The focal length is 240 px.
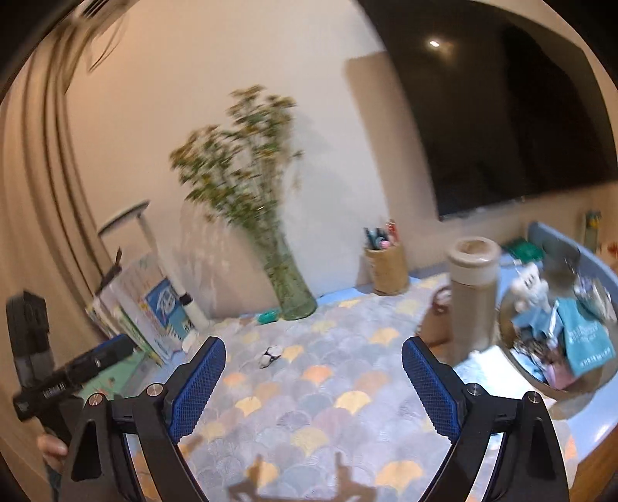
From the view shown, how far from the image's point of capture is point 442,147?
0.380 meters

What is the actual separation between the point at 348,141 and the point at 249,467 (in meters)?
0.654

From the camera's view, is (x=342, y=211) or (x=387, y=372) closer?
(x=387, y=372)

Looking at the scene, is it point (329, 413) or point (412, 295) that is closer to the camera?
point (329, 413)

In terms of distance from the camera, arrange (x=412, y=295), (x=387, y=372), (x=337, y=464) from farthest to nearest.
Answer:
(x=412, y=295), (x=387, y=372), (x=337, y=464)

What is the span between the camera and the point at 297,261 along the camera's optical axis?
2.007 feet

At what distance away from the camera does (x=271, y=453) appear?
27.8 centimetres

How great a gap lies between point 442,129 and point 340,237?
353 millimetres

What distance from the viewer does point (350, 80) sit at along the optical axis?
0.415 metres

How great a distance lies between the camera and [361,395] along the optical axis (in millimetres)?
341

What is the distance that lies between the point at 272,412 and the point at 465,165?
1.991 feet

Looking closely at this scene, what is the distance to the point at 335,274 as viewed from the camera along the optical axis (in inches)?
24.52

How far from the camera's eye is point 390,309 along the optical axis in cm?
48.7

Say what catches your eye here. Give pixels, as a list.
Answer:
- bowl (556, 394)

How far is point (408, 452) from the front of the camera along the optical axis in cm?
22.5

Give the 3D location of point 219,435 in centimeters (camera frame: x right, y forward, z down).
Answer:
(-15.4, 31.1, 28.8)

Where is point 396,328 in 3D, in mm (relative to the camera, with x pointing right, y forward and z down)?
(172, 440, 121)

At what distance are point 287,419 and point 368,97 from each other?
665 mm
